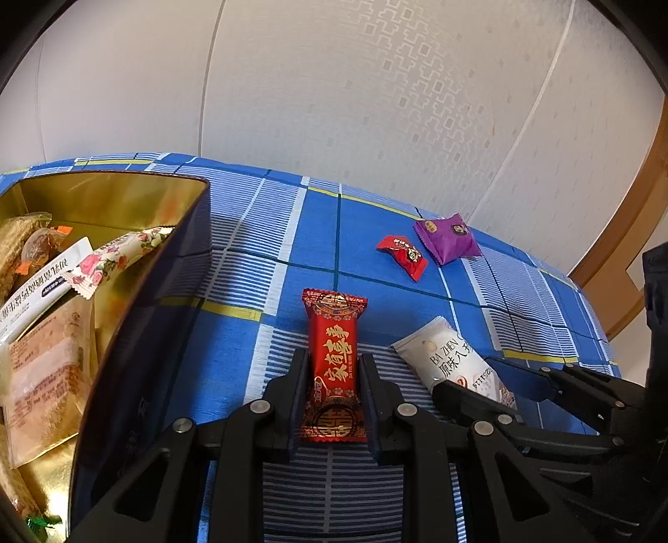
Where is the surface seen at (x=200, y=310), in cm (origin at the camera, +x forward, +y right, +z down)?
(13.1, -7.4, 1.1)

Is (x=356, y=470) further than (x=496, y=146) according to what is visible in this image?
No

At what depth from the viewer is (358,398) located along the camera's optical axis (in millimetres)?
107

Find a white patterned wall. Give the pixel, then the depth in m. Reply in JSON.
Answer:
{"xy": [375, 104], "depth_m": 0.228}

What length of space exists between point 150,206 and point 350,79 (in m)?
0.234

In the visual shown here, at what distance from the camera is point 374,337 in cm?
15.1

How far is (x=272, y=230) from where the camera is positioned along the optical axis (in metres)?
0.190

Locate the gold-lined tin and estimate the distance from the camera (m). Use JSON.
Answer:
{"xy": [138, 330], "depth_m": 0.074}

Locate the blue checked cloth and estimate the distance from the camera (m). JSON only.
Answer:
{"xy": [234, 375], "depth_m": 0.114}

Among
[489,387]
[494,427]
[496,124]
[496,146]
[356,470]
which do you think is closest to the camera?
[494,427]

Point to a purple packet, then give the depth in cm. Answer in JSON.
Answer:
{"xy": [448, 237], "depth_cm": 21.5}

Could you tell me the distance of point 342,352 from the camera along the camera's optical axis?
0.117 m

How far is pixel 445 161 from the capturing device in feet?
0.899

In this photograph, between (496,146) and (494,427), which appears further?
(496,146)

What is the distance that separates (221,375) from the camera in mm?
112

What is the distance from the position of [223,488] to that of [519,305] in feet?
0.955

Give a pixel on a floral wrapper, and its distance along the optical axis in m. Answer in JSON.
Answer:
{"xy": [116, 255], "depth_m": 0.103}

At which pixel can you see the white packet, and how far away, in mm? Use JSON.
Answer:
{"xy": [448, 356], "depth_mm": 136}

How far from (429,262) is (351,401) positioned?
15.5cm

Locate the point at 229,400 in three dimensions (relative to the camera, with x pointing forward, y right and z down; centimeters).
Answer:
(10.5, -4.8, 5.2)

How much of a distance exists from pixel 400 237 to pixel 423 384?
0.120 m

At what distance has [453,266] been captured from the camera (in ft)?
0.740

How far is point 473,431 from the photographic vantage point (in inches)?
2.48
